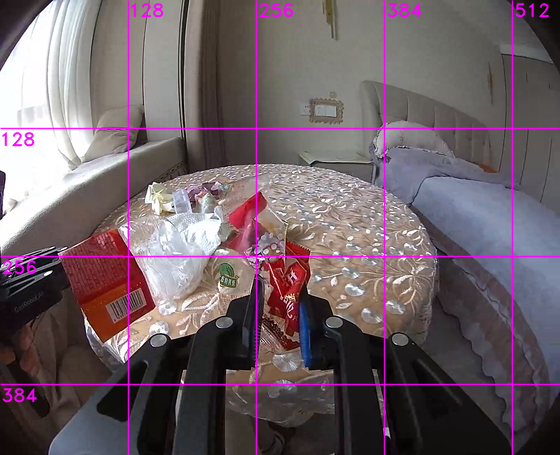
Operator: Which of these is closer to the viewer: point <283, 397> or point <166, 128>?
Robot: point <283, 397>
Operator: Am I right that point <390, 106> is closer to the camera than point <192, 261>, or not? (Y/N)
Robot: N.
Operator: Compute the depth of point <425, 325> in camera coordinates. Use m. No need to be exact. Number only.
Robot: 0.23
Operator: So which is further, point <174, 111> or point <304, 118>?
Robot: point <304, 118>
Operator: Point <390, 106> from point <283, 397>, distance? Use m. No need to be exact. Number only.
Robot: 1.86
